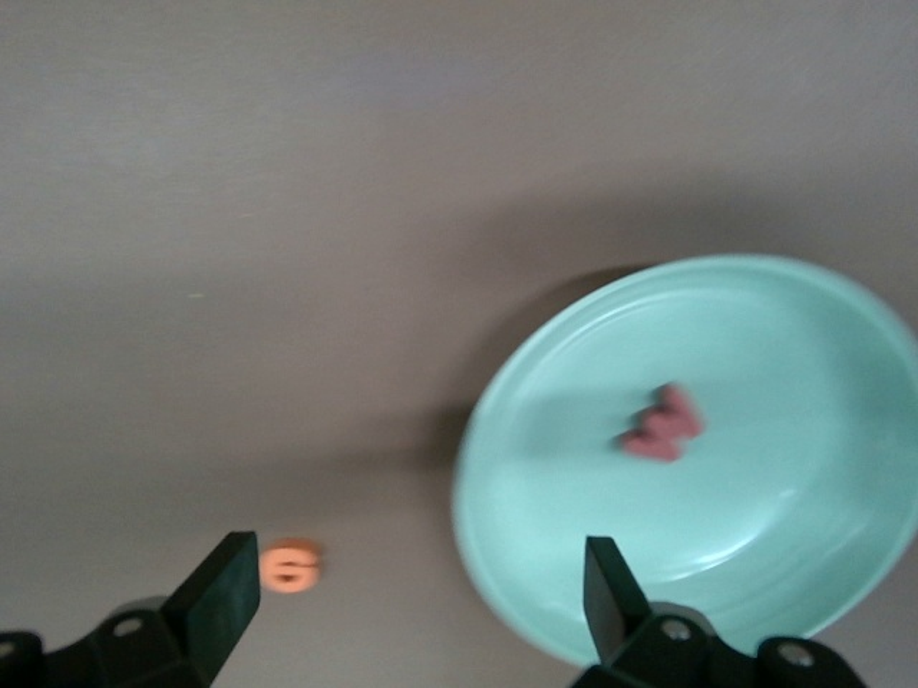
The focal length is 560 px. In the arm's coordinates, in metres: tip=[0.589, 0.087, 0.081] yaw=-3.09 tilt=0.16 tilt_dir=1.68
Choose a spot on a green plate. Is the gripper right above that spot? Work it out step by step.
Green plate: at (785, 512)
Spot straight below the gripper: (434, 427)
Error right in the image ≈ 0.165 m
Error up in the image ≈ -0.047 m
Image right, in the arm's axes = (cos(yaw), sin(yaw)) = (cos(-3.09), sin(-3.09)) = (-0.999, -0.052)
Image up, in the arm's axes = (-sin(yaw), cos(yaw)) = (0.052, -0.999)
Move = error right * image right + error up * image up = 0.165 * (-0.999, -0.052) + (-0.047) * (0.052, -0.999) = (-0.167, 0.038) m
Target = tip + move = (0.589, 0.087) + (-0.167, 0.038) = (0.422, 0.125) m
Length of the move = sqrt((-0.167)^2 + 0.038^2) = 0.171 m
Lined up (within 0.02 m)? 0.171 >= 0.02, so no
